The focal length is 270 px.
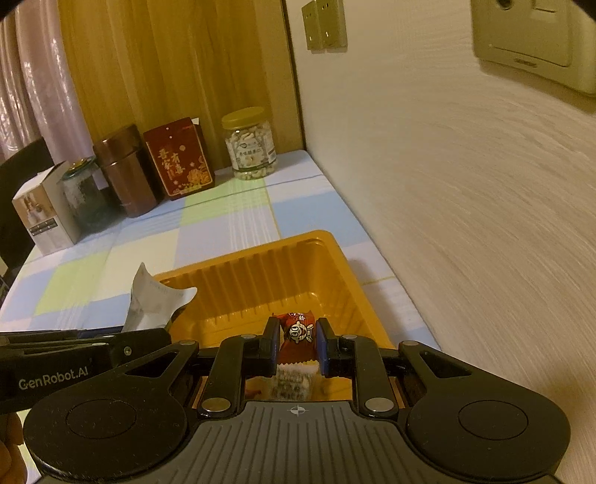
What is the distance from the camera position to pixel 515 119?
0.330ft

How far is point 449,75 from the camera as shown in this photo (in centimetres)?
13.6

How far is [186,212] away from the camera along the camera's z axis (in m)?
0.515

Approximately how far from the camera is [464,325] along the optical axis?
0.657ft

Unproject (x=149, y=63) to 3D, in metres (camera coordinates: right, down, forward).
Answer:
(-0.316, -0.417, 0.427)

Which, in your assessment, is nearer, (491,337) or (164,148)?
(491,337)

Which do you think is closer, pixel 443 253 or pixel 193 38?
pixel 443 253

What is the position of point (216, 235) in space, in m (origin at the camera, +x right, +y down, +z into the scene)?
(-0.130, -0.038, 0.442)

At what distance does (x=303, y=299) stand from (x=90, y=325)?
1.077 feet

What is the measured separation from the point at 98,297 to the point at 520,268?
529 mm

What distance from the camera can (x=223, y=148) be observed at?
60.1cm

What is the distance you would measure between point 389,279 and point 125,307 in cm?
36.8

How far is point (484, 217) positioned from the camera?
15.3 centimetres

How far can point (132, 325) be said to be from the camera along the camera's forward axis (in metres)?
0.156

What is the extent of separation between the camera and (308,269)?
1.015 feet

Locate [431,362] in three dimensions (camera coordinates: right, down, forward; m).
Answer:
(0.042, 0.033, 0.076)

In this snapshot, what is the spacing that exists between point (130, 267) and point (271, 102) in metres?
0.455

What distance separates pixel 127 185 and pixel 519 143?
2.069ft

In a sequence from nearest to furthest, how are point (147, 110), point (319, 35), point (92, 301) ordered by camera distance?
1. point (319, 35)
2. point (92, 301)
3. point (147, 110)

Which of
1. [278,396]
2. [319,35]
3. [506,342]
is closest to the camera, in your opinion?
[506,342]

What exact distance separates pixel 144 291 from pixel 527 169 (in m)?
0.249

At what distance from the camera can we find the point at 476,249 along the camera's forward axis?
17.0cm

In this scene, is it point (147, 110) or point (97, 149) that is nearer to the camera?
point (97, 149)
